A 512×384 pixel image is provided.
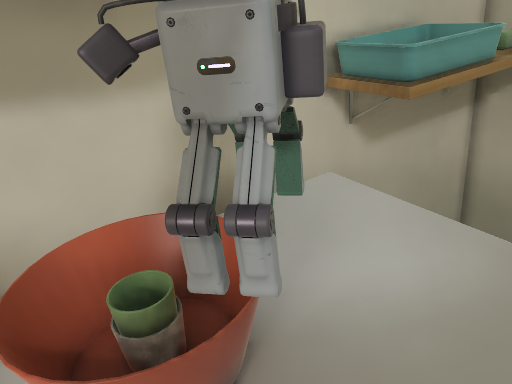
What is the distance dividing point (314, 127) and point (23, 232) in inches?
20.99

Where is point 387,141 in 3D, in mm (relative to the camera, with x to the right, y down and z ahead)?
(302, -116, 949)

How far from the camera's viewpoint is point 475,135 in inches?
44.10

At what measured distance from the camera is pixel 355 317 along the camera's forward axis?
42.6cm

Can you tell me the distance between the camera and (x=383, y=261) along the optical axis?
1.662 ft

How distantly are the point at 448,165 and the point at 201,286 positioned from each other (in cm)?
105.6

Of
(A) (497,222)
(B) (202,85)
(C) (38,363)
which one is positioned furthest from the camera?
(A) (497,222)

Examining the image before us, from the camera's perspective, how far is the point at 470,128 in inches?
44.15

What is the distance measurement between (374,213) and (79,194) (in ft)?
1.430

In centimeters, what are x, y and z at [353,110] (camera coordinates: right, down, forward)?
(20.3, -16.9, 86.0)

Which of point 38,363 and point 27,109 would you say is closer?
point 38,363

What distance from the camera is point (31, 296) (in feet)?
1.260

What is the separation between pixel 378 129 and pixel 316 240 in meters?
0.452

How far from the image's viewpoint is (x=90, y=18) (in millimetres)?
545

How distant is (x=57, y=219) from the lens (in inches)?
23.66

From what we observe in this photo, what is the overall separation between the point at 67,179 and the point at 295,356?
1.332 feet

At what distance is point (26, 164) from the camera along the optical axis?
1.826 ft

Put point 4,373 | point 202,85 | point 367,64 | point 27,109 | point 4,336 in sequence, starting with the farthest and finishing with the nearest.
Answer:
point 367,64 → point 27,109 → point 4,373 → point 4,336 → point 202,85

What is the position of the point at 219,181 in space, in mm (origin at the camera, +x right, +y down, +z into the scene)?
(-65, -19, 733)

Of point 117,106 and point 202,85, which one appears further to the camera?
point 117,106

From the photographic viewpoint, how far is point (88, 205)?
2.032ft

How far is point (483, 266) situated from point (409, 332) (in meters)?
0.147

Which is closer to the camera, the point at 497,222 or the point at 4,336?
the point at 4,336
